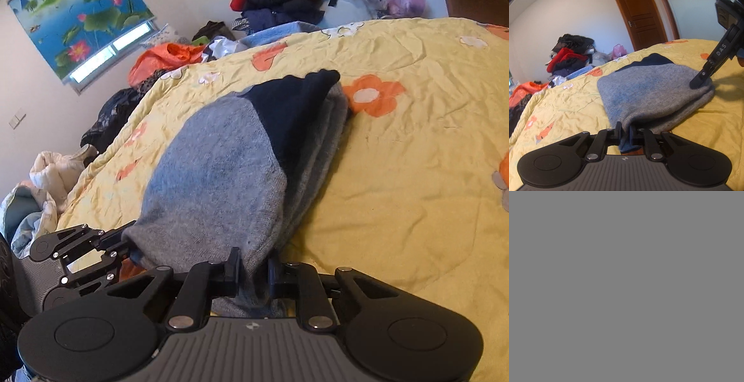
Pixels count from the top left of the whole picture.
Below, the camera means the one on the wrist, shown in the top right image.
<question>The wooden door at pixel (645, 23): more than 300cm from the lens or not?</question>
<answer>Nope</answer>
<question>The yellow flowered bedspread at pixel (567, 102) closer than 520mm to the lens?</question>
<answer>Yep</answer>
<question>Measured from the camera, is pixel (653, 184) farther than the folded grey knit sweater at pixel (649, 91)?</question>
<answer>Nope</answer>
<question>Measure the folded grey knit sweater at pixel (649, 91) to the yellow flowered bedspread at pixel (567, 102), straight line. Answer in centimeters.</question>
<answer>Approximately 28.9cm.</answer>
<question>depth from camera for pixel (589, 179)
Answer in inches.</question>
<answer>1.6in or so.</answer>
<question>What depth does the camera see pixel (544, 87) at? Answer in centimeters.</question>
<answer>The camera is 72.2cm from pixel (544, 87).</answer>
